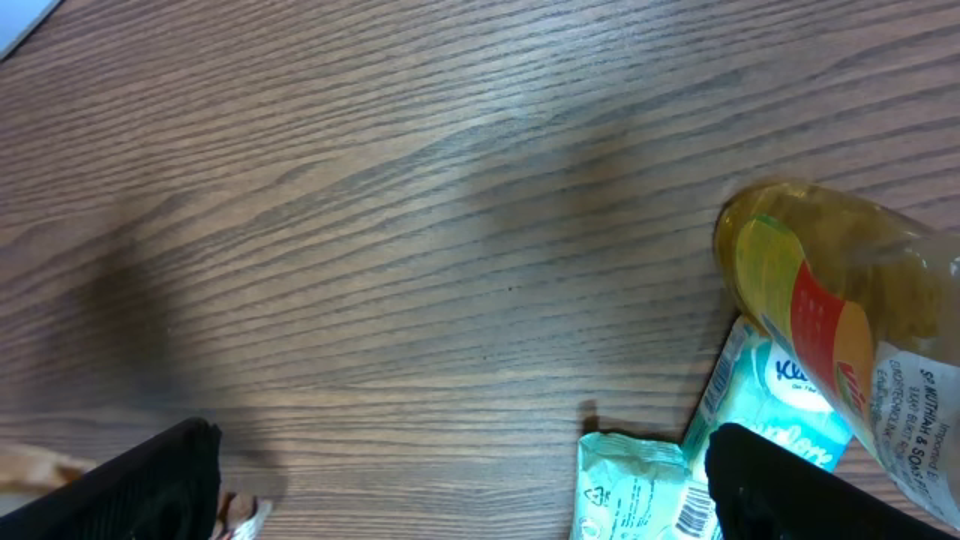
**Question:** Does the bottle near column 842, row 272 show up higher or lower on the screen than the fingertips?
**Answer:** Higher

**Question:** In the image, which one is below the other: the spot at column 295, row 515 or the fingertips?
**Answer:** The spot at column 295, row 515

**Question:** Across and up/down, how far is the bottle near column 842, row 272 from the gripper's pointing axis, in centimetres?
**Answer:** 8.9 cm to the right / 2.1 cm up

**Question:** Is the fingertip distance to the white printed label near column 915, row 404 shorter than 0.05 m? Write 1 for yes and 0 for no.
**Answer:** 0

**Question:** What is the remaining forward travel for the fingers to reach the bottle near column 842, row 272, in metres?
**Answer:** About 0.035 m

